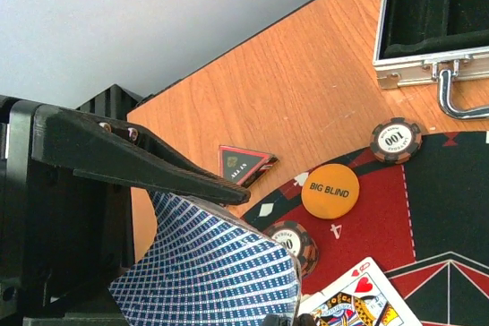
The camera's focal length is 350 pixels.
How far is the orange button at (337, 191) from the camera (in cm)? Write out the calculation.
True size ≈ 4.8 cm
Edge pixels: (302, 191), (358, 191)
Size in pixels = 358 − 302 = 56 px
Distance from the camera = focal length × true size ÷ size in pixels = 350 × 4.8 ÷ 56 = 30.0 cm
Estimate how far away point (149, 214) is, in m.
0.37
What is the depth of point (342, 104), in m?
0.32
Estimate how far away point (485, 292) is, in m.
0.22
